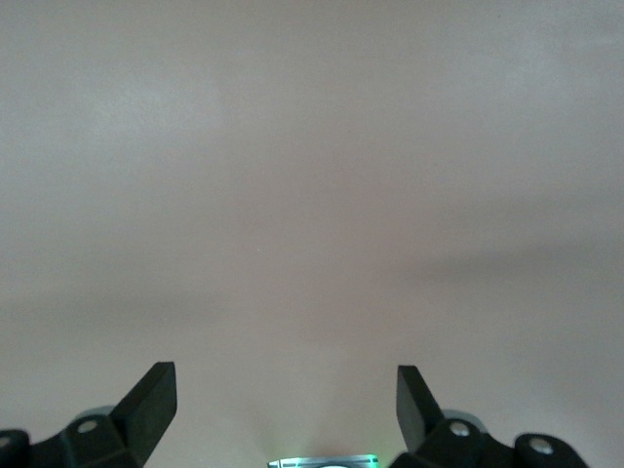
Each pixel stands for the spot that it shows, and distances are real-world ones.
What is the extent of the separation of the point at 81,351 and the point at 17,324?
115 millimetres

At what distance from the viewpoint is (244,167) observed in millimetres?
545

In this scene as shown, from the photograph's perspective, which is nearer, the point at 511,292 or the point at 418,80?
the point at 418,80

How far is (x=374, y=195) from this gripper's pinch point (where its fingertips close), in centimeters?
41.1

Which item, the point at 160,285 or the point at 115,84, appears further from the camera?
the point at 160,285

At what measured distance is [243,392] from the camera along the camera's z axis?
0.64m

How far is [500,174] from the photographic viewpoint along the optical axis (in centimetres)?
52.8

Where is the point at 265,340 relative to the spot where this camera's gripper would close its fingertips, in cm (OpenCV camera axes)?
(-6.9, 11.2, 45.1)

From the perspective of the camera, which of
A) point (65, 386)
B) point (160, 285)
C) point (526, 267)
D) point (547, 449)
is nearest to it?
point (547, 449)

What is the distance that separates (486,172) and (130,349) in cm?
62.8

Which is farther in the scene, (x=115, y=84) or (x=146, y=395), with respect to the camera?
(x=115, y=84)

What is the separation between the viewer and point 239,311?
0.60 m

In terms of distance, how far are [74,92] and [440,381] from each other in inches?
27.84

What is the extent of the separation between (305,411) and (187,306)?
269 millimetres

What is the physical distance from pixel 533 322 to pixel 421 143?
0.33m

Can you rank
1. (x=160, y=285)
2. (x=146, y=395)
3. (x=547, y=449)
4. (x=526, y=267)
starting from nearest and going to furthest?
(x=547, y=449)
(x=146, y=395)
(x=526, y=267)
(x=160, y=285)

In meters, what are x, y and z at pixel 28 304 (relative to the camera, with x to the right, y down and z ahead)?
(-0.473, 0.115, 0.618)

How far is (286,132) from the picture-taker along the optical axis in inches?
20.85

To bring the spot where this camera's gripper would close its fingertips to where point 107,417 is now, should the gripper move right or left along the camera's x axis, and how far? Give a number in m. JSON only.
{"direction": "left", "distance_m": 0.052}

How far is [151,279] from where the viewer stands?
597 mm

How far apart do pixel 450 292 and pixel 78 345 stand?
62.0cm

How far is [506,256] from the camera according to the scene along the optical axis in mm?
556

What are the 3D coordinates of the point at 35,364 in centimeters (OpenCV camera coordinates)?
(-48.3, 22.3, 64.7)

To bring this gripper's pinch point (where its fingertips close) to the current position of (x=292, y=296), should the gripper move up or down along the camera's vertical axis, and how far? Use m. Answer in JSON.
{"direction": "down", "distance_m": 0.036}

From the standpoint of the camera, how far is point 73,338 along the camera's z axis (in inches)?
24.86

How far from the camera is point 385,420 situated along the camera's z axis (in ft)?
2.10

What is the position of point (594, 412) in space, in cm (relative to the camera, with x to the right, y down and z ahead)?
(45.8, 29.0, 61.2)
